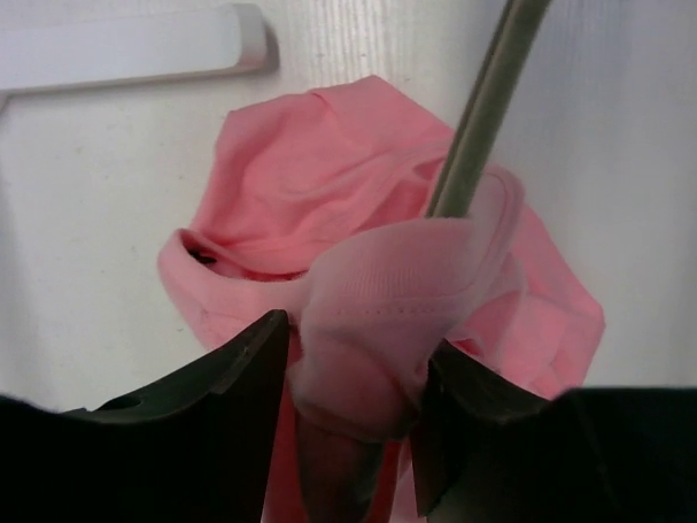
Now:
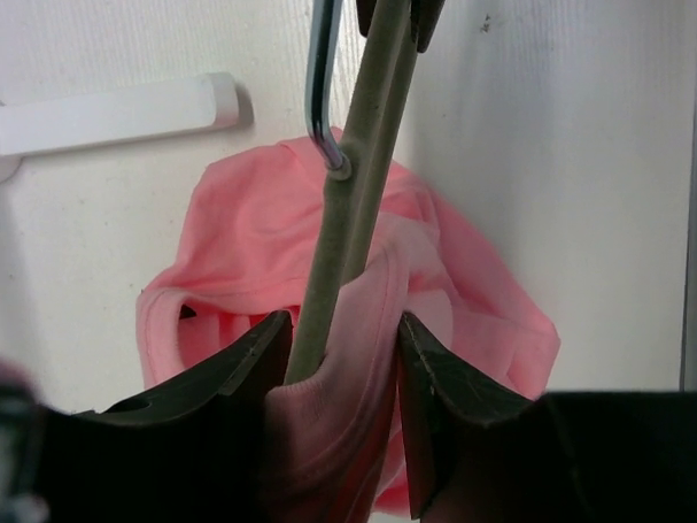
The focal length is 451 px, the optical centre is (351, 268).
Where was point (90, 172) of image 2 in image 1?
[88, 117]
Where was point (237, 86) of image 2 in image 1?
[264, 22]
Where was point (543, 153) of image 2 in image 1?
[605, 118]
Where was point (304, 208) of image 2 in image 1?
[337, 166]
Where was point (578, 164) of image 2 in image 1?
[642, 133]
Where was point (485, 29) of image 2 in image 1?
out of view
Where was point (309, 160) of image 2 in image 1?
[344, 112]
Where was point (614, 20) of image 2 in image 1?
out of view
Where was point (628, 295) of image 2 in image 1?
[682, 281]
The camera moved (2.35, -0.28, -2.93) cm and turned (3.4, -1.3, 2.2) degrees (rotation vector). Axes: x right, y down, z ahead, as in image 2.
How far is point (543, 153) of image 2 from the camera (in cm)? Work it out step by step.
Same point in image 1: (605, 118)
Lens distortion: small
With the camera's turn undone = (605, 118) rotated by (-3.4, 1.3, -2.2) degrees = (608, 136)
Disparity in x = 608 − 543 = 65 px
Pixels from centre = 608 − 351 = 257 px
Depth = (focal length × move right − pixels from centre × move ahead) / disparity = (451 × 2.35 − 257 × (-2.93)) / 65 = (1059.85 − (-753.01)) / 65 = 1812.86 / 65 = 27.9 cm
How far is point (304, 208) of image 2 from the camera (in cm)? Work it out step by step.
Same point in image 1: (337, 166)
Lens distortion: small
With the camera's turn undone = (337, 166) rotated by (-3.4, 1.3, -2.2) degrees = (344, 194)
Disparity in x = 344 − 304 = 40 px
Pixels from centre = 344 − 351 = -7 px
Depth = (focal length × move right − pixels from centre × move ahead) / disparity = (451 × 2.35 − (-7) × (-2.93)) / 40 = (1059.85 − 20.51) / 40 = 1039.34 / 40 = 26.0 cm
